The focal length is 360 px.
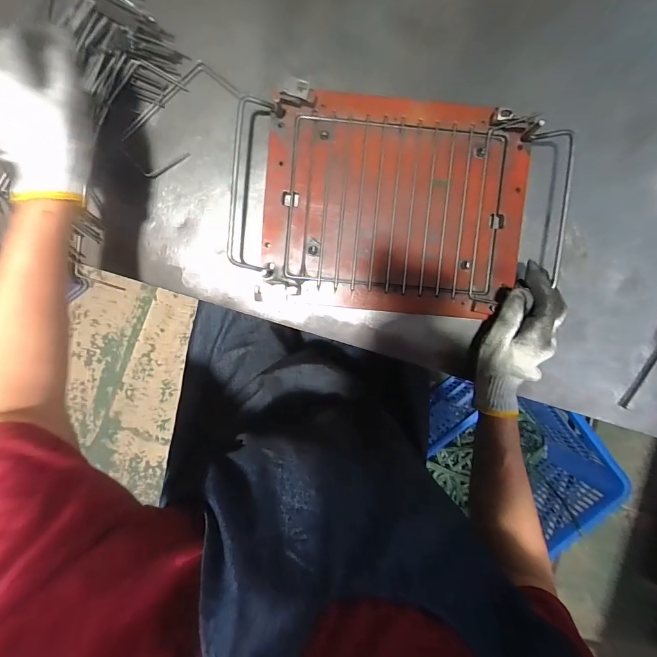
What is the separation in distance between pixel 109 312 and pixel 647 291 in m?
1.279

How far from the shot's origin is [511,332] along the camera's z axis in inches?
15.11

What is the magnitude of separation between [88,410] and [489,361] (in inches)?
47.66

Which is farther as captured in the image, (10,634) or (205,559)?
(205,559)

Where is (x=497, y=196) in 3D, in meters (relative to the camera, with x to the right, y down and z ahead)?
(0.199, -0.155, 0.423)

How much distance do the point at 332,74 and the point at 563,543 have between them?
1.143m

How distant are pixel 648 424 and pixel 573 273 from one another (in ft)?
0.667

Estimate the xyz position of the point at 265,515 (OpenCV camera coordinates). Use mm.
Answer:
(-43, 126, 243)

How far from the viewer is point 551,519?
36.37 inches

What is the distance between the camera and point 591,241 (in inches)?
17.12

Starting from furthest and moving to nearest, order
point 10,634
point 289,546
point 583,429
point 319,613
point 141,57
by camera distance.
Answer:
point 583,429 → point 141,57 → point 289,546 → point 319,613 → point 10,634

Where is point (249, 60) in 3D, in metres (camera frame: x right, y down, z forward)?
(-0.092, -0.312, 0.420)

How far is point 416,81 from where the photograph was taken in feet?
1.377

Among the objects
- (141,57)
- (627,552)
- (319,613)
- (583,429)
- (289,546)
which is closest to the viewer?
(319,613)

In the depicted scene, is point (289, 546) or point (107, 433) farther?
point (107, 433)

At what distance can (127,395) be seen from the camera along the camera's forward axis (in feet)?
3.738

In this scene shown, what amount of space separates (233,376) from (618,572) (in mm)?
1331

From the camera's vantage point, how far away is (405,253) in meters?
0.426

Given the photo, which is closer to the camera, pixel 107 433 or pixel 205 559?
pixel 205 559

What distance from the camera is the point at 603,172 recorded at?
428mm

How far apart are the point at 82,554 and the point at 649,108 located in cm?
66.0

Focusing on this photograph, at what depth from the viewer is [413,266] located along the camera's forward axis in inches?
16.79

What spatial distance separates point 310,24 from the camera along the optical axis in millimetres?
416
